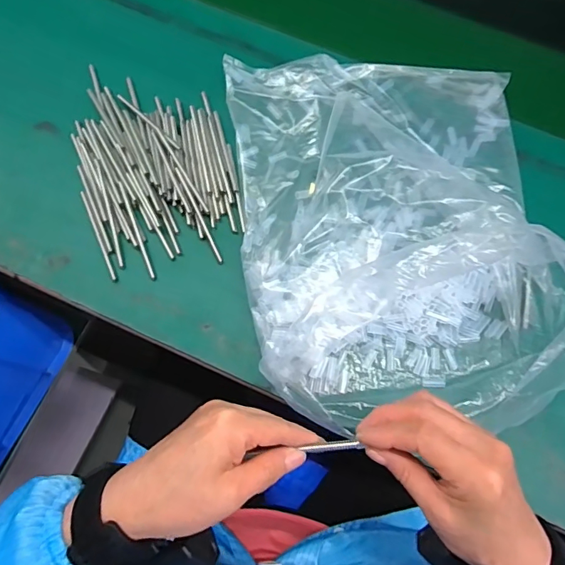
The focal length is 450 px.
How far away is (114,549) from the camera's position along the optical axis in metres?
0.258

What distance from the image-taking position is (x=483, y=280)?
0.437m

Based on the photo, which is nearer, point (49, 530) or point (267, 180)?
point (49, 530)

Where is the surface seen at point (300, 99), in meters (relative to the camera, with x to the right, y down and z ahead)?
(0.021, -0.202, 0.497)

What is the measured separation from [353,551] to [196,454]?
0.276 m

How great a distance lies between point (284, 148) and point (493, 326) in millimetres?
282

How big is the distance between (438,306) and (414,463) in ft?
0.562

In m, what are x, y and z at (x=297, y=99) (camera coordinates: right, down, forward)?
(0.017, -0.203, 0.498)

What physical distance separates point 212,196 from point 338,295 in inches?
6.86

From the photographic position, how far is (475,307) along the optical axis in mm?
435

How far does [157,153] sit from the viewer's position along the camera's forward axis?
47.4 cm

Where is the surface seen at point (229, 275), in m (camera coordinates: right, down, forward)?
(-0.053, -0.006, 0.452)

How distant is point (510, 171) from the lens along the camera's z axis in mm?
483

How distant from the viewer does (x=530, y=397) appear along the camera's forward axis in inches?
14.67

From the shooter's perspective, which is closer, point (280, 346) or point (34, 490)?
point (34, 490)

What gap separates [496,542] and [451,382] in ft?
0.550

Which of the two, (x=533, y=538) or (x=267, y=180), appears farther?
(x=267, y=180)

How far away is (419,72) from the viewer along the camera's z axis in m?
0.516

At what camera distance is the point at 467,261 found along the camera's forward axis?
0.327 meters

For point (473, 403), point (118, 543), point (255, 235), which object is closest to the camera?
point (118, 543)

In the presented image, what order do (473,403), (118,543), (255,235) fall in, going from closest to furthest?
(118,543) → (473,403) → (255,235)

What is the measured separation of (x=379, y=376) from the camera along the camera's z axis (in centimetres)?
42.2

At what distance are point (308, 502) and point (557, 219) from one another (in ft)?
1.583
